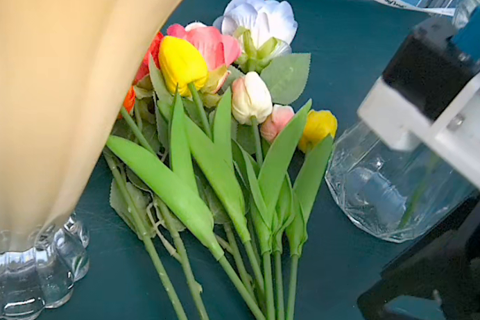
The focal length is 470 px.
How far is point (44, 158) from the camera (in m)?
0.168
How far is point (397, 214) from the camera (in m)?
0.365
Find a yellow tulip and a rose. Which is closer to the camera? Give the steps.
Yellow tulip: pixel (184, 66), depth ≈ 33.5 cm
Rose: pixel (258, 20), depth ≈ 37.1 cm
Comparison: 33.5 < 37.1
Answer: yellow tulip
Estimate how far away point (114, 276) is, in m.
0.281
